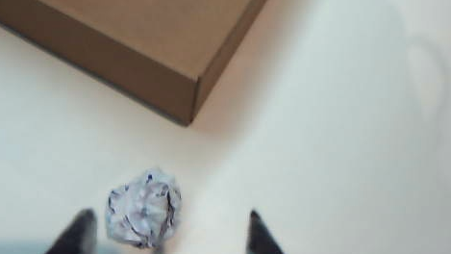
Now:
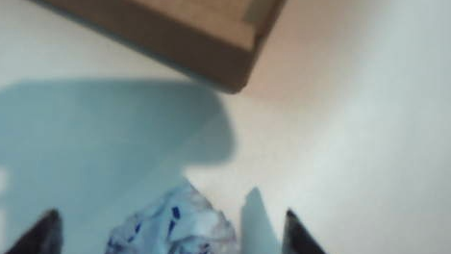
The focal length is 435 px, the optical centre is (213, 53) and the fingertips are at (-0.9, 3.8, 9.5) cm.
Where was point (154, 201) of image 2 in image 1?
[136, 177]
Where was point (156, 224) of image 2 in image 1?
[138, 186]
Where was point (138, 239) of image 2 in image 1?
[128, 192]
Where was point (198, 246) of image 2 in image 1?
[162, 188]
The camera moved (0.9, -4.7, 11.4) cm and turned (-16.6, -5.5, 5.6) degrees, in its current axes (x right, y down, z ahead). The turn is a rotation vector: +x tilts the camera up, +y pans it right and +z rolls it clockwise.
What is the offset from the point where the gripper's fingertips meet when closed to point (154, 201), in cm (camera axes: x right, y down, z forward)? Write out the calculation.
In image 1: (136, 177)
Lens distortion: small
Corrected for the turn = (136, 177) rotated by (16.6, 5.5, -5.6) degrees = (187, 52)
Shift in y = 52 - 201 = -149 px
Pixels from centre = 52 - 53 = -1 px
Depth = (focal length · move down - pixels from centre · move ahead) / shift = (435 · (-4.7) - (-1) · 11.4) / (-149) = (-2044.5 - (-11.4)) / (-149) = -2033.1 / (-149) = 13.6 cm
Right of the camera = (x - centre x) · depth / focal length = (154 - 213) · 13.6 / 435 = -1.8 cm
Down from the camera = (y - centre y) · depth / focal length = (201 - 53) · 13.6 / 435 = 4.6 cm
Offset = (right, down, depth) - fingertips = (-1.8, 4.6, 13.6) - (-0.9, 3.8, 9.5) = (-0.9, 0.8, 4.1) cm
Between the fingers? no
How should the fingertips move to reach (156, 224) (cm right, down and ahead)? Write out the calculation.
In image 1: (138, 186)
Lens distortion: small
Corrected for the turn = (138, 186) rotated by (16.6, 5.5, -5.6) degrees = (190, 60)
Shift in y = 60 - 224 = -164 px
Pixels from centre = 60 - 53 = 7 px
Depth = (focal length · move down - pixels from centre · move ahead) / shift = (435 · (-4.7) - 7 · 11.4) / (-164) = (-2044.5 - 79.8) / (-164) = -2124.3 / (-164) = 13.0 cm
Right of the camera = (x - centre x) · depth / focal length = (156 - 213) · 13.0 / 435 = -1.7 cm
Down from the camera = (y - centre y) · depth / focal length = (224 - 53) · 13.0 / 435 = 5.1 cm
Offset = (right, down, depth) - fingertips = (-1.7, 5.1, 13.0) - (-0.9, 3.8, 9.5) = (-0.8, 1.3, 3.5) cm
Between the fingers? no
